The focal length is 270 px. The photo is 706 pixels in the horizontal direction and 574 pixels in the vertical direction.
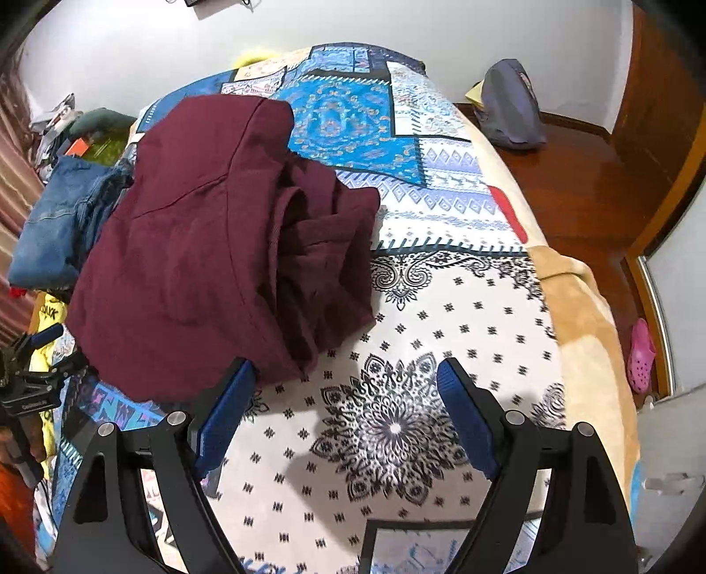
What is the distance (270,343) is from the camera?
131 mm

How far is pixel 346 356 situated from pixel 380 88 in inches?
16.65

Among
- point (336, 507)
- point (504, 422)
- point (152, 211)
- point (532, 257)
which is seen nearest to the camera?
point (504, 422)

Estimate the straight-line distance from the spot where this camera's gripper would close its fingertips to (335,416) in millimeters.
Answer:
56

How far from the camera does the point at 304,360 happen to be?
0.15 meters

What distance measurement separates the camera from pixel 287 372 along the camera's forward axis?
0.14 m

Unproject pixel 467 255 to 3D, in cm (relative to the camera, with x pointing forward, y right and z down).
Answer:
(20.1, 9.9, -3.0)

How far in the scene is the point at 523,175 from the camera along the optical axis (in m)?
0.86

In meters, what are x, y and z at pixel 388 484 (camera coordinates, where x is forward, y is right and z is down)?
(0.135, 0.027, 0.117)

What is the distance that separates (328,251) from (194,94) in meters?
0.63

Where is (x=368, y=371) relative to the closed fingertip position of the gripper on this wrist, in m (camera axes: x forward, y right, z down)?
(0.052, 0.016, 0.017)

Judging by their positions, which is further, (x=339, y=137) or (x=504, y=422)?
(x=339, y=137)

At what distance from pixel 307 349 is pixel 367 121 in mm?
349

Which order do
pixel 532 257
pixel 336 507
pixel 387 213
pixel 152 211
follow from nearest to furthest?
pixel 336 507 < pixel 152 211 < pixel 532 257 < pixel 387 213

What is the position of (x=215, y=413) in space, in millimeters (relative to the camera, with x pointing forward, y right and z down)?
(73, -40, 38)

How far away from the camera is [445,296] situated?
188 mm

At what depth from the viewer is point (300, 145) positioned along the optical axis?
312 millimetres

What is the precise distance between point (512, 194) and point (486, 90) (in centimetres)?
104.6

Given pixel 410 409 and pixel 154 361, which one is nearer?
pixel 154 361

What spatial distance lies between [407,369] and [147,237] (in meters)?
0.20

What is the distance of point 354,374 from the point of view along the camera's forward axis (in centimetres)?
18.0

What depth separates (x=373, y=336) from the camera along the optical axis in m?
0.19

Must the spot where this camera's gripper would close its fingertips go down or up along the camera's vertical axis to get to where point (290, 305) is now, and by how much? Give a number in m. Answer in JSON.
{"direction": "up", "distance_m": 0.030}

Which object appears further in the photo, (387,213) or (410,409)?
(387,213)

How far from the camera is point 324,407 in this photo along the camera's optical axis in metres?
0.17

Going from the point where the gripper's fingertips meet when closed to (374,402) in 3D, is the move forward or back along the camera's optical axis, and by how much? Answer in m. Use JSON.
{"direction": "forward", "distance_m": 0.039}

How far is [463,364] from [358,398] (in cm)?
7.3
